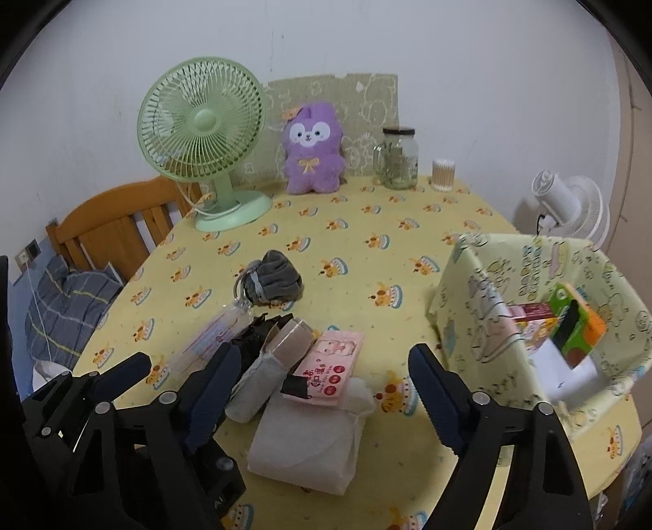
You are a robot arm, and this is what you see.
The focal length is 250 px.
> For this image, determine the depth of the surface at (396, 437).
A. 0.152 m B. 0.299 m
A. 0.152 m
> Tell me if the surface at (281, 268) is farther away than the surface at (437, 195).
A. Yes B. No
B. No
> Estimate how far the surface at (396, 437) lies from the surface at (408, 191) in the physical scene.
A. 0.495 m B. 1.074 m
A. 0.495 m
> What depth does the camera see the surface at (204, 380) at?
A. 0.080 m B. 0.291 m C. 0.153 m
A. 0.080 m
